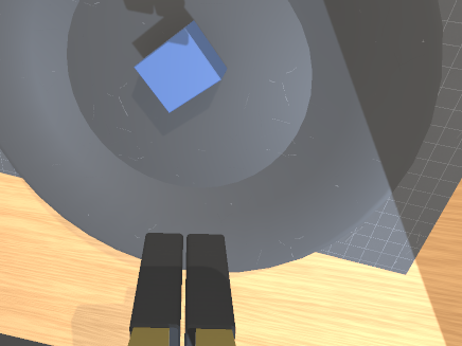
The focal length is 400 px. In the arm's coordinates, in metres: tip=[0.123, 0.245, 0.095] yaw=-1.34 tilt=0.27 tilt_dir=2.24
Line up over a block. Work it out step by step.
Block: at (181, 68)
Spot straight below the gripper: (238, 103)
Gap right in the image ≈ -0.027 m
Gap up in the image ≈ 0.022 m
Image right, in the arm's axes = (cos(yaw), sin(yaw)) = (cos(-1.34), sin(-1.34)) = (0.229, -0.973)
Image up, in the arm's axes = (-sin(yaw), cos(yaw)) = (0.973, 0.229)
Move = gap right × image right + gap up × image up = -0.027 × (0.229, -0.973) + 0.022 × (0.973, 0.229) = (0.015, 0.031) m
Goal = tip + move = (0.123, 0.245) + (0.015, 0.031) = (0.138, 0.276) m
Length of the move = √(0.015² + 0.031²) = 0.034 m
Lined up before moving (within 0.02 m)? 0.034 ≥ 0.02, so no
